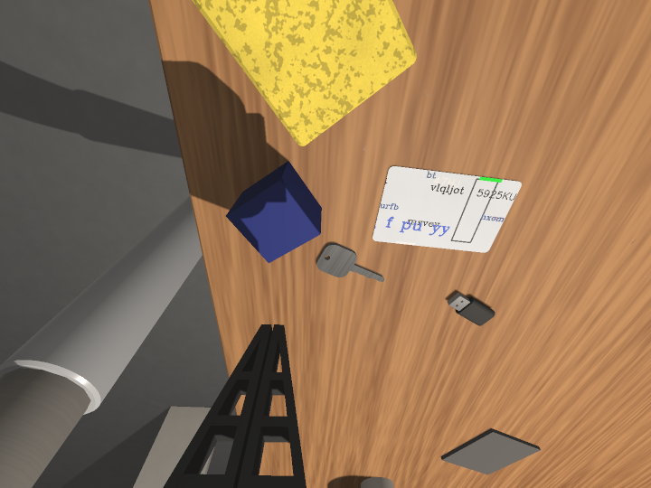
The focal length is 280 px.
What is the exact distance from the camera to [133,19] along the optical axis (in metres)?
0.787

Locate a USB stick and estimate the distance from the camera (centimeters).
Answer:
[471,309], 22.5 centimeters

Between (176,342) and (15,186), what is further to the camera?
(176,342)

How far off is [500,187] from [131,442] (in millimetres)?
2843

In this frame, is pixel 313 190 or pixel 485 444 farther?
pixel 485 444

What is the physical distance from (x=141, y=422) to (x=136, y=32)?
224.3 cm

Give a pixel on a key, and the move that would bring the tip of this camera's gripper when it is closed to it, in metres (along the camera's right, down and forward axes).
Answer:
(343, 262), offset (0.037, -0.027, 0.079)

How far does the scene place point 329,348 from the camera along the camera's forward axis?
262 millimetres

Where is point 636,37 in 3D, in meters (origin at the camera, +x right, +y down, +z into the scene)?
(0.154, -0.102, 0.140)

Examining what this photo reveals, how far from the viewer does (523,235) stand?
0.199 metres

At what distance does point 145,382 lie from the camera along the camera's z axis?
1677 millimetres

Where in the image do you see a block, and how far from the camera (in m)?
[277,213], 0.150 m

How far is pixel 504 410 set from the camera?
316 mm

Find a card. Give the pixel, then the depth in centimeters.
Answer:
[443, 209], 18.7 centimeters

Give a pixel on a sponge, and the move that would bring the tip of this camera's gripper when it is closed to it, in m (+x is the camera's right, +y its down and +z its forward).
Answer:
(313, 54), offset (0.019, -0.120, -0.010)

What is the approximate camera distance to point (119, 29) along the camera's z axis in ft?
2.621

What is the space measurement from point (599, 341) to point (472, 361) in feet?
0.362

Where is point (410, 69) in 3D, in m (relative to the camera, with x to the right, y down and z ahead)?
(0.045, -0.091, 0.147)

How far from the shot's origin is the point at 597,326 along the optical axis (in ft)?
0.806

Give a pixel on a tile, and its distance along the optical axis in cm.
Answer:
(490, 452), 35.9 cm

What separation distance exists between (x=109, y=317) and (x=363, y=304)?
0.275 m

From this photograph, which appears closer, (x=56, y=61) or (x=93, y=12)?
(x=93, y=12)

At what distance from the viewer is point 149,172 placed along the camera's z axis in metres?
1.013
